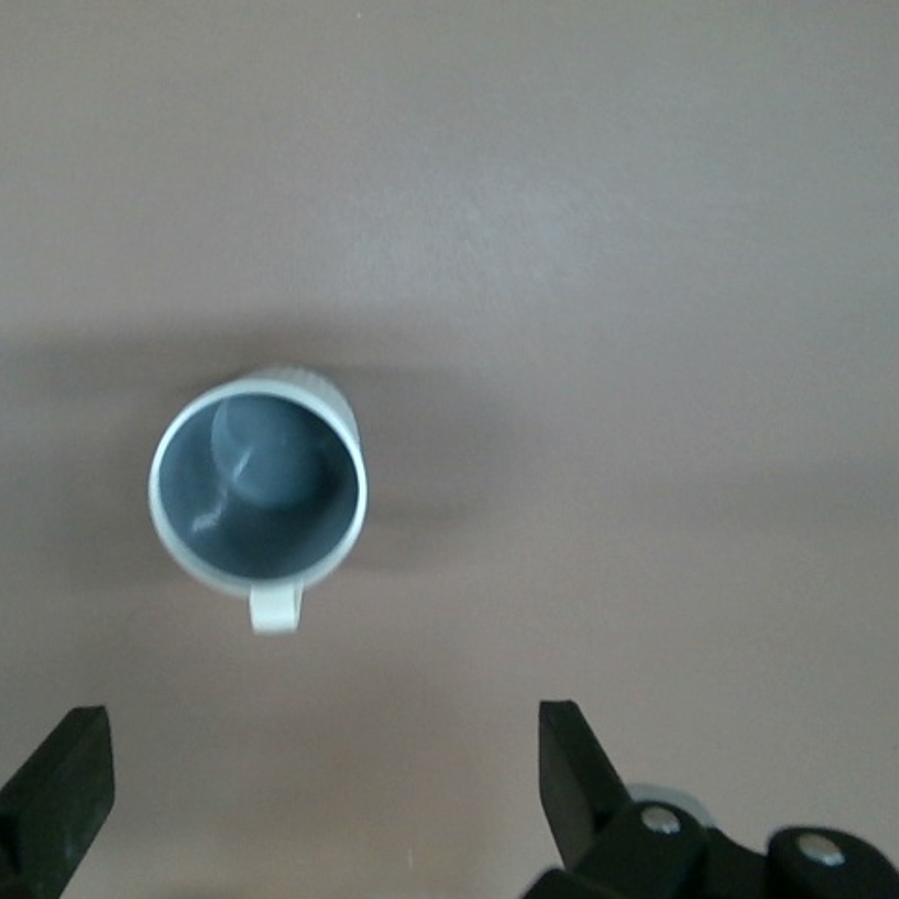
In a straight line, how far is the cup from the fingertips? Round it.
Something like 9 inches.
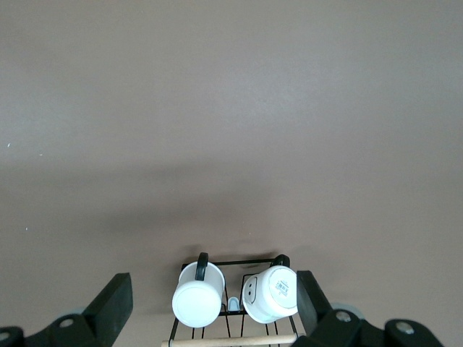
In a straight line, how far is the cup at (197, 300) from the fingertips? Round it.
Something like 14 inches.
